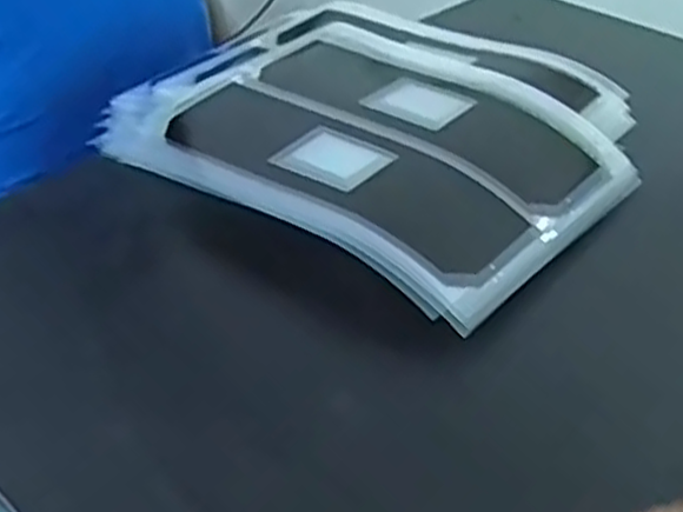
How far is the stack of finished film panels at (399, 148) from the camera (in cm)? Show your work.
Endpoints: (96, 141), (636, 186)
Real size ≈ 39.7 cm
Apparent size = sqrt((636 - 96)^2 + (186 - 141)^2) = 542 px
Focal length ≈ 860 px
Depth = focal length * real size / apparent size = 860 * 39.7 / 542 = 63.0 cm
